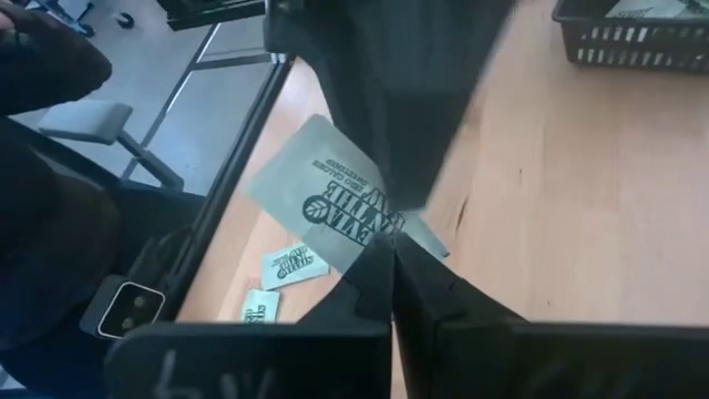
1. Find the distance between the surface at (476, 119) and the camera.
Approx. 30.7 centimeters
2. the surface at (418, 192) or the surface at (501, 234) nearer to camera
The surface at (418, 192)
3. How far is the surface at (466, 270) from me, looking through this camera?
Approx. 24.9 centimeters
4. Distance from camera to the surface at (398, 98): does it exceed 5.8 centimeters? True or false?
True
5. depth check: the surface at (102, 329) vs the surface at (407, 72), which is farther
The surface at (102, 329)
